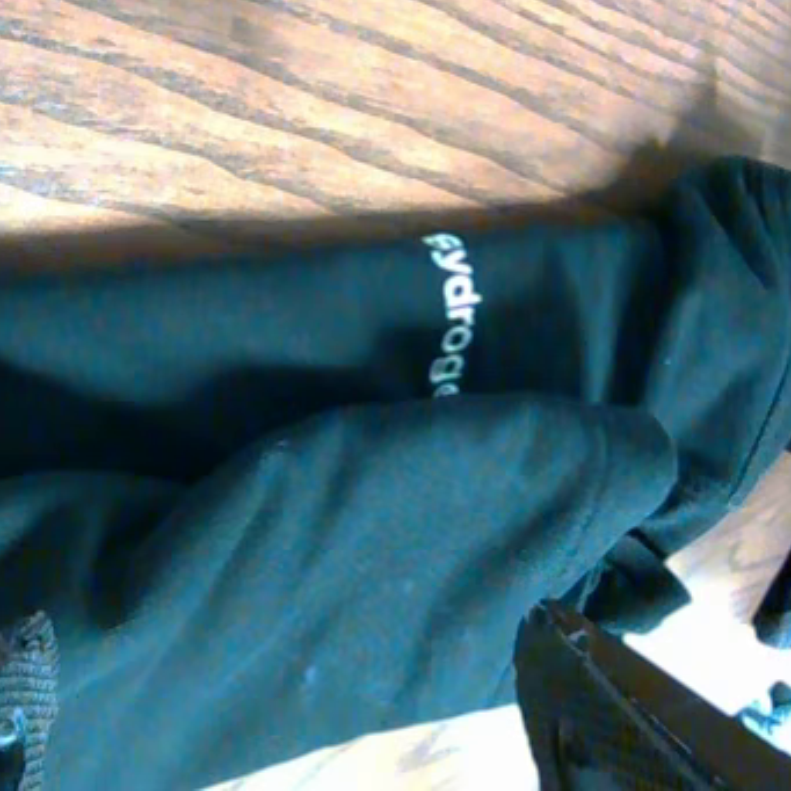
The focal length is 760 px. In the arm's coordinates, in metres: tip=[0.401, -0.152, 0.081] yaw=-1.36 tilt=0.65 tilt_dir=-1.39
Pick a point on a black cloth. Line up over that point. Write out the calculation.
Black cloth: at (147, 453)
Spot straight below the gripper: (46, 395)
Error right in the picture ~ 0.020 m
Error up in the picture ~ -0.021 m
Picture right, in the arm's axes = (cos(yaw), sin(yaw)) = (cos(-1.36), sin(-1.36)) = (0.209, -0.978)
Picture up, in the arm's axes = (-sin(yaw), cos(yaw)) = (0.978, 0.209)
Move = error right * picture right + error up * picture up = 0.020 * (0.209, -0.978) + (-0.021) * (0.978, 0.209) = (-0.016, -0.024) m
Target = tip + move = (0.401, -0.152) + (-0.016, -0.024) = (0.385, -0.176) m
Distance to move = sqrt((-0.016)**2 + (-0.024)**2) = 0.029 m
Lined up already (within 0.02 m)? 0.029 >= 0.02, so no
